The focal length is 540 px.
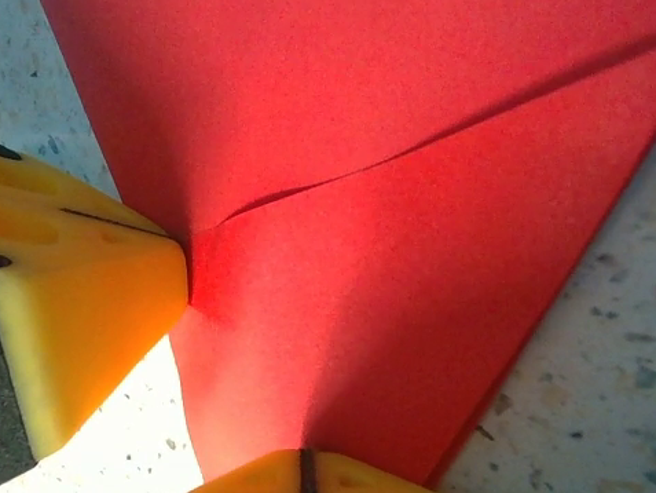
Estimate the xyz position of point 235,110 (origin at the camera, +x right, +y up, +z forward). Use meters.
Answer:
(-0.015, 0.021, 0.086)

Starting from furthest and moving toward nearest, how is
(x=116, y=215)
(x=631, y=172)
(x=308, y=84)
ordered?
1. (x=116, y=215)
2. (x=308, y=84)
3. (x=631, y=172)

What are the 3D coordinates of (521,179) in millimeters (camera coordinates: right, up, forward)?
(22, 7, 62)

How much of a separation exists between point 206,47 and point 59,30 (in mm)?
46

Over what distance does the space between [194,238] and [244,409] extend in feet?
0.109

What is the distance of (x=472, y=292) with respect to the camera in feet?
0.221

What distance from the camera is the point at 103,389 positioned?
0.085 metres

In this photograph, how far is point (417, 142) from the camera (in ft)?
0.224

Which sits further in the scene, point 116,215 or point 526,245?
point 116,215

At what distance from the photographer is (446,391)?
0.072 m

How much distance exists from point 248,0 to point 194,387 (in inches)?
2.85

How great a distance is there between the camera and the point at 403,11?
6.6cm

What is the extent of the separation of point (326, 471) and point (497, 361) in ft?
0.102

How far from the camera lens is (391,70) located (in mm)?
69

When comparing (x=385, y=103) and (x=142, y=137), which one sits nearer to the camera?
(x=385, y=103)

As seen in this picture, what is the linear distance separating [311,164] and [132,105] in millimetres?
44

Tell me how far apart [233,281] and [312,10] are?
0.045 metres

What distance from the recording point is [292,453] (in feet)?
0.281

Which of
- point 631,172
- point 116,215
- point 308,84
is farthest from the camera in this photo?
point 116,215

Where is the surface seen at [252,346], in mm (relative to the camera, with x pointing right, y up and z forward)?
(-13, -18, 94)

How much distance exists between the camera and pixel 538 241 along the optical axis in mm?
62

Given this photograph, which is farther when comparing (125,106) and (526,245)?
(125,106)

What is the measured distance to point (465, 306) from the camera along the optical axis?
0.068 meters
